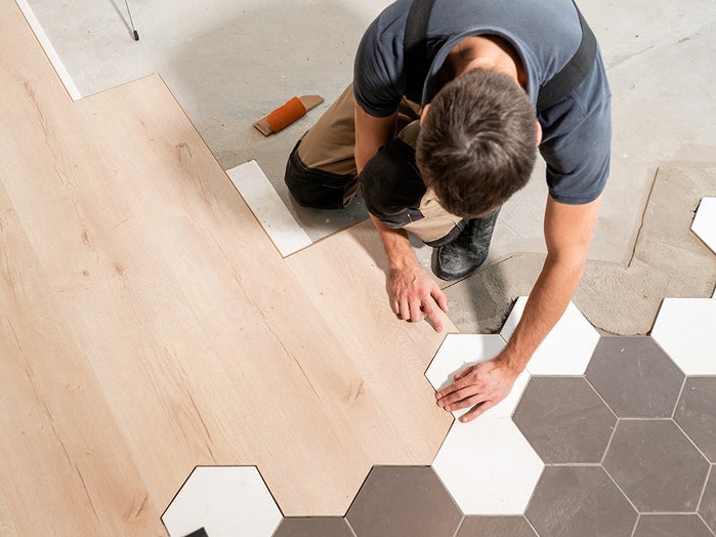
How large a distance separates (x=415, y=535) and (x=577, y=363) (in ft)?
1.78

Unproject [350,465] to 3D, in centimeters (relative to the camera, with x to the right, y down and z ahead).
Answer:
(-2, 42, 134)

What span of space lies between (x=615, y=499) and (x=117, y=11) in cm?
200

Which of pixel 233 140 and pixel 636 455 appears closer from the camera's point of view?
pixel 636 455

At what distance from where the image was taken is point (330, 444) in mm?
1358

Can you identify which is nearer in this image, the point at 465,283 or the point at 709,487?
the point at 709,487

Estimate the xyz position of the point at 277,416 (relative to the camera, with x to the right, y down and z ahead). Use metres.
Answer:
(-0.18, 0.33, 1.39)

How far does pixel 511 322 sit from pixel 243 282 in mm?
664

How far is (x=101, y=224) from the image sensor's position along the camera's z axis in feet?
5.28

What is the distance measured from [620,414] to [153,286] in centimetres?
114

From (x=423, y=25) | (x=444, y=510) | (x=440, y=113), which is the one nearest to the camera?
(x=440, y=113)

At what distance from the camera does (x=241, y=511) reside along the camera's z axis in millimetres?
1295

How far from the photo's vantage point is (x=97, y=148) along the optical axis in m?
1.72

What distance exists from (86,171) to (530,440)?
132cm

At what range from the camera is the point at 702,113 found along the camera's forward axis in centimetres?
186

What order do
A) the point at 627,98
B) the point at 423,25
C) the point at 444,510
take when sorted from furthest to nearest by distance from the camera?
the point at 627,98, the point at 444,510, the point at 423,25

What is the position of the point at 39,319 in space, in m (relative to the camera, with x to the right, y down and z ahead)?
(-0.76, 0.12, 1.48)

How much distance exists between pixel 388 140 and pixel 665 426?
34.6 inches

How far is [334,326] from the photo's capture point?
149 cm

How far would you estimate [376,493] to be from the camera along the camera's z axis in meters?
1.31

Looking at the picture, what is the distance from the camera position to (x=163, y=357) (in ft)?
4.74

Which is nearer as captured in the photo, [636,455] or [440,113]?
[440,113]

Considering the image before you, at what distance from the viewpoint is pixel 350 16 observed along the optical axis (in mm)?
2027
